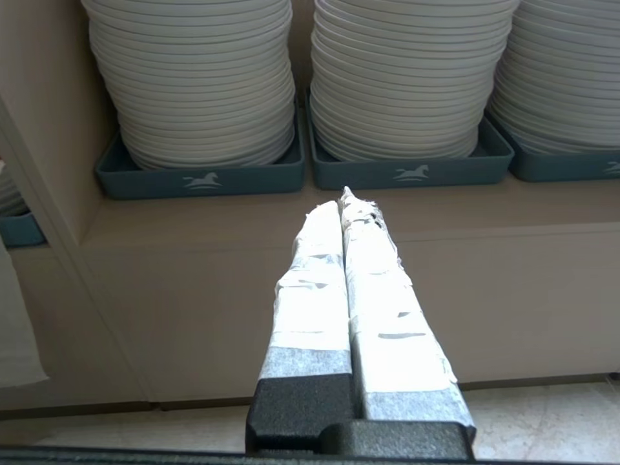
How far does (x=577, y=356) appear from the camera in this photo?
26.48 inches

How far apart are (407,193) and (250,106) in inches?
8.57

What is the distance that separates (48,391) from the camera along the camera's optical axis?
64.2cm

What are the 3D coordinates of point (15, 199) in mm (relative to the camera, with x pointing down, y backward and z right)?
(-35, -446, -320)

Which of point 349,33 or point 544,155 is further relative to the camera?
point 544,155

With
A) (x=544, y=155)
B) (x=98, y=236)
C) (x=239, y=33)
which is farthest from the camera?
(x=544, y=155)

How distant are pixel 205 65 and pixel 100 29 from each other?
11.6cm

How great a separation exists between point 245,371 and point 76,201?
1.105 feet

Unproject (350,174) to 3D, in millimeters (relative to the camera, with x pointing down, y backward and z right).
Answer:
(-72, -514, 49)

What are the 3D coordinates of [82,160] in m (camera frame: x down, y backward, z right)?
(-0.083, -0.477, -0.262)

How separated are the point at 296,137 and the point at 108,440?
582 mm

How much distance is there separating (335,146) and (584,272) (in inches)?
14.32

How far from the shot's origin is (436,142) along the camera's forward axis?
0.506m

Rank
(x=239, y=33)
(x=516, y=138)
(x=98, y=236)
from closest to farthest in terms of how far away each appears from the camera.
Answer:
(x=239, y=33), (x=98, y=236), (x=516, y=138)

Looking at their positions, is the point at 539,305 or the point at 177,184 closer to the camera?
the point at 177,184

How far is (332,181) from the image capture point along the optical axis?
0.518m

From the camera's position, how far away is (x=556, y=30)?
47.6cm

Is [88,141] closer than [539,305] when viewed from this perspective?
Yes

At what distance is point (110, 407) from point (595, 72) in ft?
2.773

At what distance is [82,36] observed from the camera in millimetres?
482

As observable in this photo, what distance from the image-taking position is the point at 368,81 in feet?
1.537

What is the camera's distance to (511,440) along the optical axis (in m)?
0.674

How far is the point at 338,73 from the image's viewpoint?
19.11 inches
